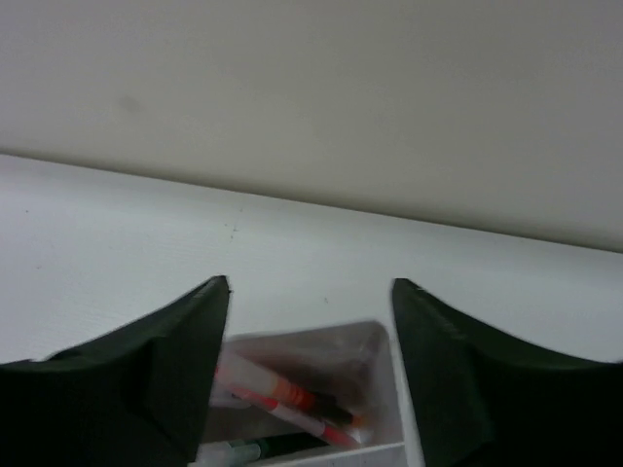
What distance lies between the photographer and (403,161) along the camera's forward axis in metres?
0.293

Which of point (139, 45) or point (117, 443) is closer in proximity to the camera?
point (117, 443)

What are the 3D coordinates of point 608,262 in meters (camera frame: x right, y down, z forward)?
(0.263, 0.026, 0.331)

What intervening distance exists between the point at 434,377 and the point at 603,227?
1.013 ft

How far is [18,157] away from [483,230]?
458 mm

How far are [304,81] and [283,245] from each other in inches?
5.55

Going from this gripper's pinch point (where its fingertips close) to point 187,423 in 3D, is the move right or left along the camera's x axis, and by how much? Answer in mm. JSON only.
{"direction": "left", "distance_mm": 32}

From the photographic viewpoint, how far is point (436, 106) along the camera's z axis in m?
0.243

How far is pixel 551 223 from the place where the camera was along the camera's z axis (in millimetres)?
324

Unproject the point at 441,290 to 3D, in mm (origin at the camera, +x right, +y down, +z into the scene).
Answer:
(109, 48, 314)

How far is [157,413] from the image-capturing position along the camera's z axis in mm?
83

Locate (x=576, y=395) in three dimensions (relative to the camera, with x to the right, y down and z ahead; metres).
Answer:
(0.033, 0.020, 0.047)

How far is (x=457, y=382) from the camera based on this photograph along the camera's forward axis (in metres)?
0.081

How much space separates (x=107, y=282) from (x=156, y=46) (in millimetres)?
188

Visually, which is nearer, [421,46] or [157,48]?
[421,46]

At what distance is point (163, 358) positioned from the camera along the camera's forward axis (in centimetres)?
8.5

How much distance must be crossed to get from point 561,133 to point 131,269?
0.332 m

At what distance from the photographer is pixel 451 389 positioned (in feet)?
0.276

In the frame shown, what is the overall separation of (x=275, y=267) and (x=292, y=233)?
36 millimetres

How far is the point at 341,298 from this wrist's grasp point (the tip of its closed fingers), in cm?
16.5

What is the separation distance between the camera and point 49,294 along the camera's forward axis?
30.6cm

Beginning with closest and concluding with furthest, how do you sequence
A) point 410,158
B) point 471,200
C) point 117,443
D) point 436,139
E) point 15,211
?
point 117,443
point 436,139
point 410,158
point 471,200
point 15,211

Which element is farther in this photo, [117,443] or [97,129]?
[97,129]

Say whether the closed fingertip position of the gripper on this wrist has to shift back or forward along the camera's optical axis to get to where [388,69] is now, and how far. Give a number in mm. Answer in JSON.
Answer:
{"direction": "forward", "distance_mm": 77}

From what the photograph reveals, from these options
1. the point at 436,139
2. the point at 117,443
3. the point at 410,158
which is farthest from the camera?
the point at 410,158

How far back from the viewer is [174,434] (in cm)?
9.2

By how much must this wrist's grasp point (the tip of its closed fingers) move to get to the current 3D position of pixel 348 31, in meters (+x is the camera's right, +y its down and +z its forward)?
(0.022, -0.131, 0.060)
